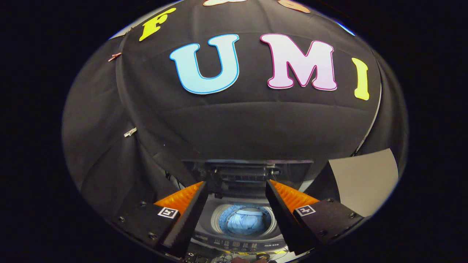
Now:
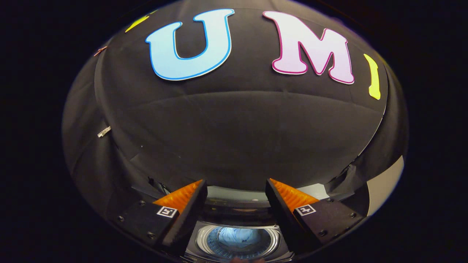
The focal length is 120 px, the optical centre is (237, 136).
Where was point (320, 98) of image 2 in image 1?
[305, 104]
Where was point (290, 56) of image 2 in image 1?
[280, 74]
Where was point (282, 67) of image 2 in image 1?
[275, 84]
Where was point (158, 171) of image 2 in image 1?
[177, 166]
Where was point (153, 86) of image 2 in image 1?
[181, 96]
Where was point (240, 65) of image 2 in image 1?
[246, 84]
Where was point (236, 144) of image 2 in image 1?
[245, 141]
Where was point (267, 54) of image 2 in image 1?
[264, 74]
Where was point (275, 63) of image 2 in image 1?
[270, 81]
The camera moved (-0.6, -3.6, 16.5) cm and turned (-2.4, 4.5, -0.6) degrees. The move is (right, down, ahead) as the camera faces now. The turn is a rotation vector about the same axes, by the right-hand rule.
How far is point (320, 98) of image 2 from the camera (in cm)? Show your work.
Match in image 1: (305, 104)
Lens distortion: too large to triangulate
Depth by eye ≈ 32.3 cm
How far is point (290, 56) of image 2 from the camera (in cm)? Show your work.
Match in image 1: (280, 74)
Lens distortion: too large to triangulate
Depth by eye ≈ 24.9 cm
